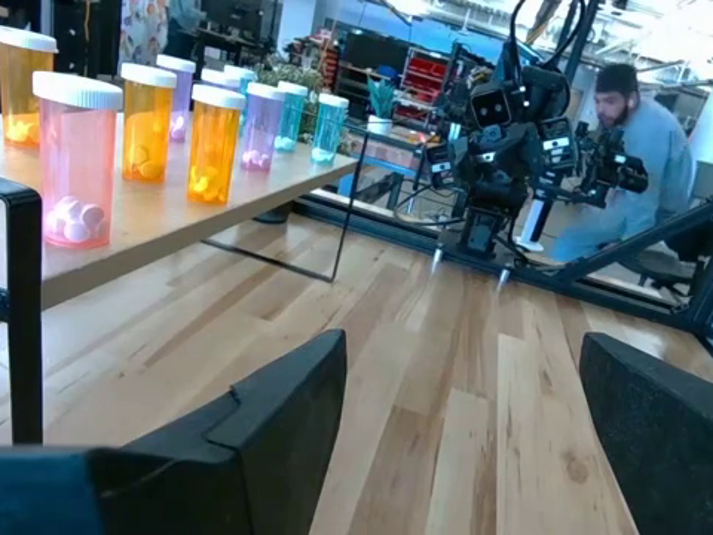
Pointing the fingers straight at the pink bottle near (80, 101) calls for a shift of one hundred thirty-two millimetres left and fifty-four millimetres up.
Looking down the gripper's axis, the fingertips are behind the pink bottle near (80, 101) by eighty millimetres.
